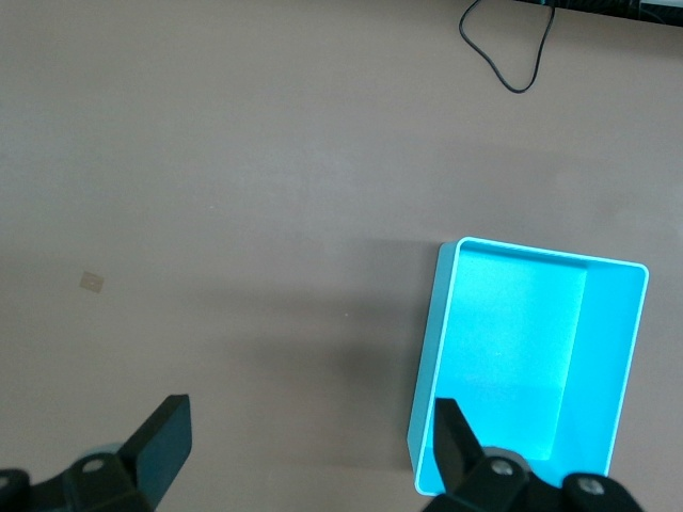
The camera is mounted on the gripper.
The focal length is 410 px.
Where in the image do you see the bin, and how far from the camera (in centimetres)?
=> x=427, y=353, 55 cm
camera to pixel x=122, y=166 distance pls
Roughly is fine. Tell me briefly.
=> 55 cm, roughly.
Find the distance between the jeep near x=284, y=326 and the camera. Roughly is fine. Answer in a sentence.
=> I can't see the jeep here.
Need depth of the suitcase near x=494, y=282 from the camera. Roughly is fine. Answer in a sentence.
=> I don't see the suitcase anywhere in the frame.
